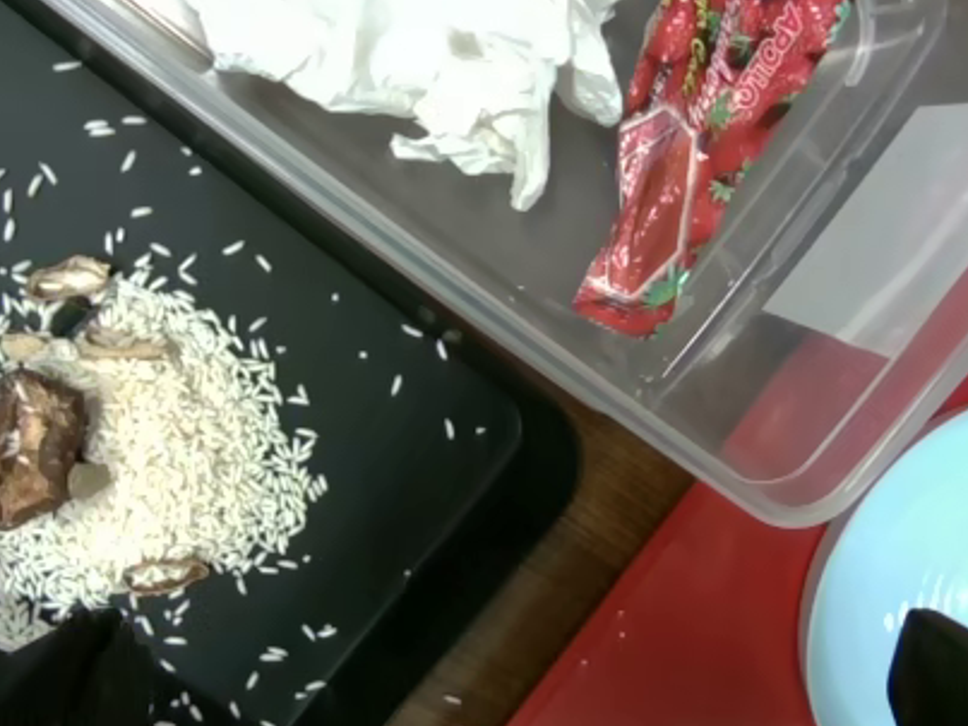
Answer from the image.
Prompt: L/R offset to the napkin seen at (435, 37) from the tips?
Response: 2.0cm left

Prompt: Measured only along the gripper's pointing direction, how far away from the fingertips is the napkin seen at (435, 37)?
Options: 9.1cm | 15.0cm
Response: 15.0cm

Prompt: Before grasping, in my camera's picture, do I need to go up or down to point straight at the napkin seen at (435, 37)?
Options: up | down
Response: up

